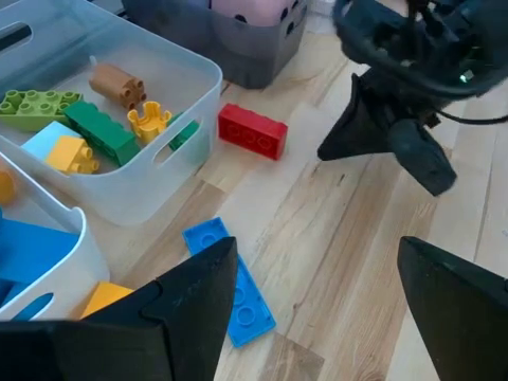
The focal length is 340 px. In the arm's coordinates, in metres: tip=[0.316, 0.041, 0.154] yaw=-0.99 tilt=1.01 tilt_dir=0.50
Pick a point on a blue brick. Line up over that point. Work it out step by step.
Blue brick: pixel (250, 314)
Spot straight below the gripper: (278, 364)
Offset right in the picture ≈ -0.022 m
Offset up in the picture ≈ 0.031 m
Picture right, in the arm's axes = (cos(yaw), sin(yaw)) = (cos(-0.99), sin(-0.99)) = (0.549, -0.836)
Picture up, in the arm's axes = (-sin(yaw), cos(yaw)) = (0.836, 0.549)
Move = offset right · picture right + offset up · picture up = -0.022 · (0.549, -0.836) + 0.031 · (0.836, 0.549) = (0.014, 0.035) m
Target = tip + move = (0.316, 0.041) + (0.014, 0.035) = (0.330, 0.076) m
Length of the move = √(0.014² + 0.035²) = 0.038 m
Lined up before the move (within 0.02 m)? 0.038 ≥ 0.02, so no
